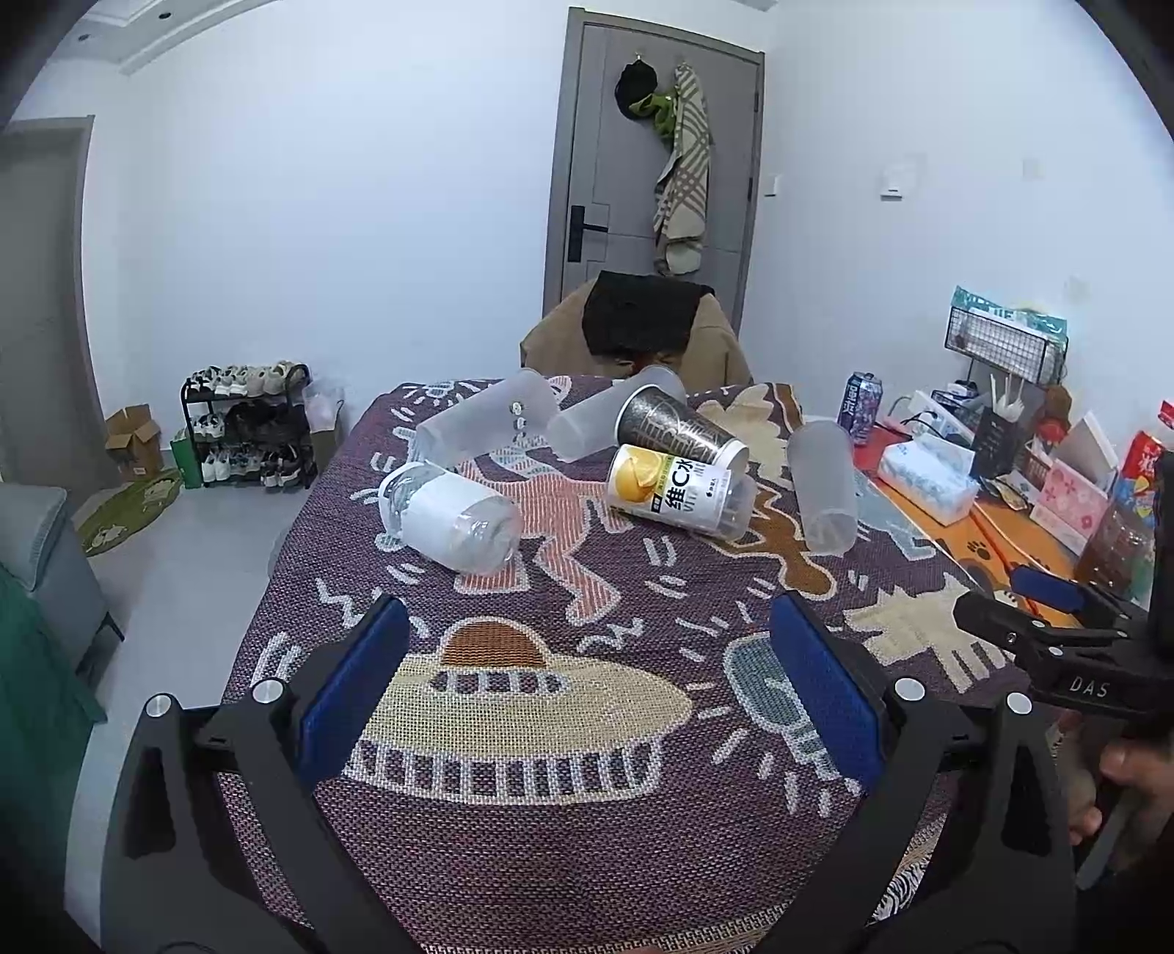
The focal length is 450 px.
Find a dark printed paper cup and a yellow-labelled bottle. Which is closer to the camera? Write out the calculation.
Dark printed paper cup: pixel (679, 434), depth ≈ 46.8 cm
Yellow-labelled bottle: pixel (679, 496), depth ≈ 38.5 cm
Compare the depths: 38.5 < 46.8
Closer: yellow-labelled bottle
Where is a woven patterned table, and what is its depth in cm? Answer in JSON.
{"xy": [558, 830], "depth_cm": 17.4}
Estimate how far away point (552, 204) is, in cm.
156.5
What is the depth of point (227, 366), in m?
1.546
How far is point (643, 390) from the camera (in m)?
0.507
